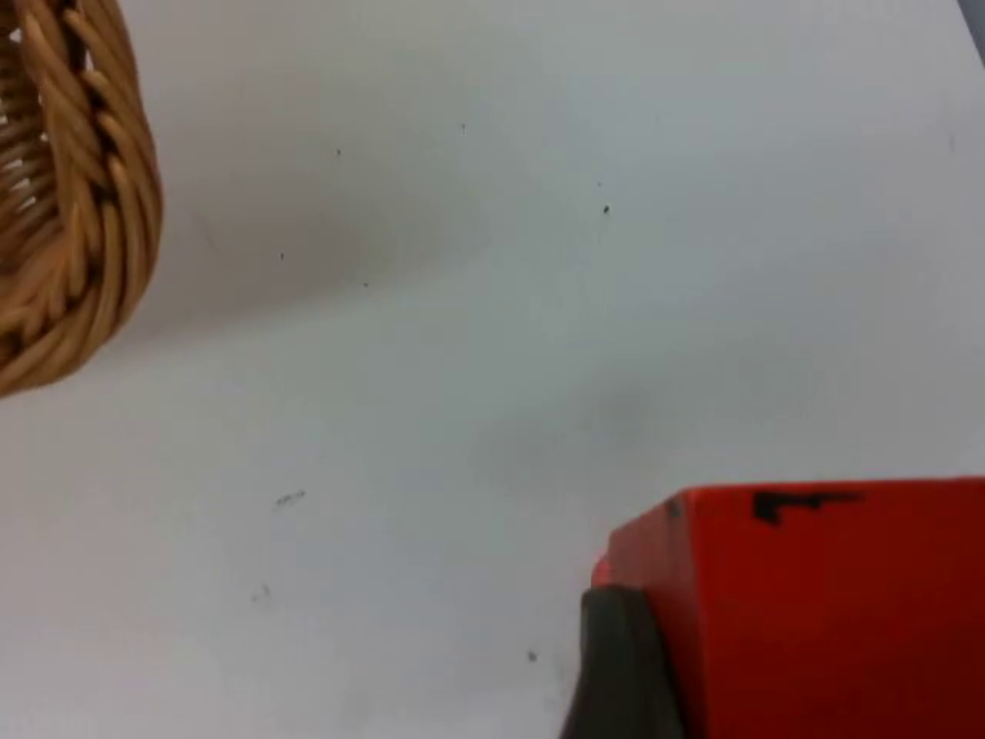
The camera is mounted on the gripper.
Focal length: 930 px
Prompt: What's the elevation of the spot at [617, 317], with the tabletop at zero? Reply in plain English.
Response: Relative to the tabletop, the height of the spot at [617, 317] is 0.0cm.

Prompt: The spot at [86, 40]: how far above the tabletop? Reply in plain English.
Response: The spot at [86, 40] is 19.9cm above the tabletop.

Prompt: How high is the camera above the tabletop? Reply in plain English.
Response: The camera is 37.4cm above the tabletop.

